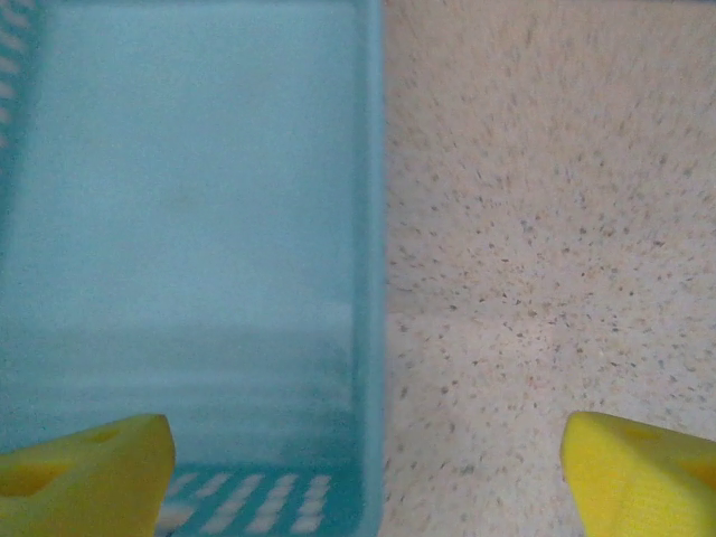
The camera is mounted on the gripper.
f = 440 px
Along the viewing direction, how far away is the spot at <364, 74>?

0.251 metres.

Seen from the camera, which is farther off, the spot at <179, 414> or the spot at <20, 75>?

The spot at <20, 75>.

Give the depth of the spot at <33, 21> relative to the camera.

0.265 metres.

Say the depth of the spot at <653, 317>.

0.224 metres.

